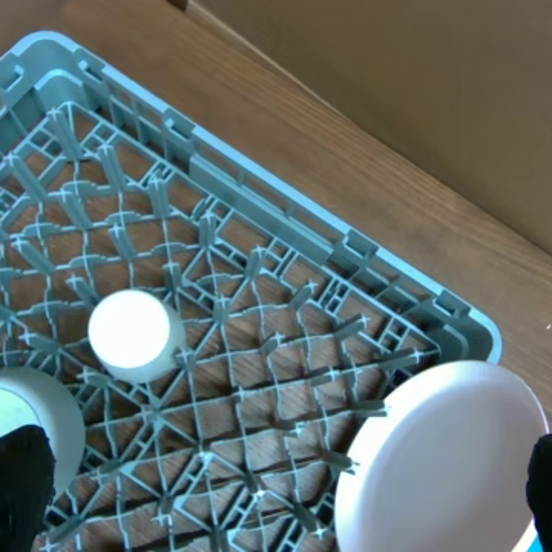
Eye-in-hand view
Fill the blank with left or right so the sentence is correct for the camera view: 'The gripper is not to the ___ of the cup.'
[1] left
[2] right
1
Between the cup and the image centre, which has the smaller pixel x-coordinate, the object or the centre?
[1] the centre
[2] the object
2
